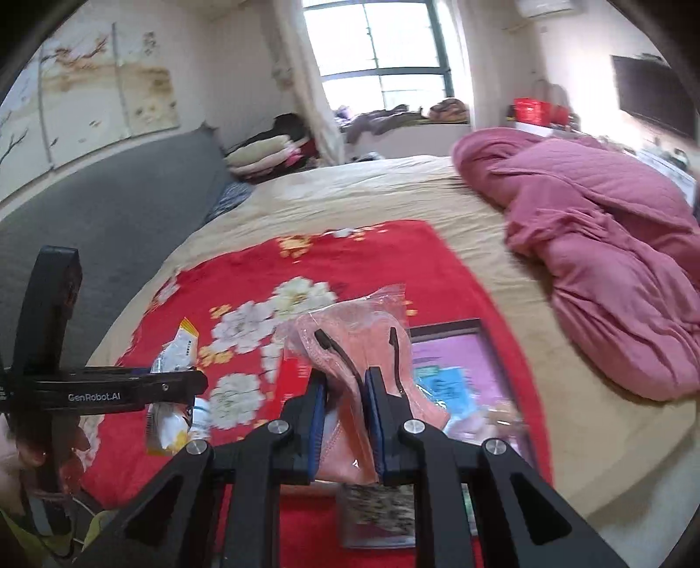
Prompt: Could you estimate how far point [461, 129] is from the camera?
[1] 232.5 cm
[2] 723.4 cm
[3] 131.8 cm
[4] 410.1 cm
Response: 1

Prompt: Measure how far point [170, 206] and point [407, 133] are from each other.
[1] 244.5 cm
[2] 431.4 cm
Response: 1

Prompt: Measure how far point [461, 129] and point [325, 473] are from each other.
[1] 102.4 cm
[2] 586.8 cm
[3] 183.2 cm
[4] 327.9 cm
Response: 4

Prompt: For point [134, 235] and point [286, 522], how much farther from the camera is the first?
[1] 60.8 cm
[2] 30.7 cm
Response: 1

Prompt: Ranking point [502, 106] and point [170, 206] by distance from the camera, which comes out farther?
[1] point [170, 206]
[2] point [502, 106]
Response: 2

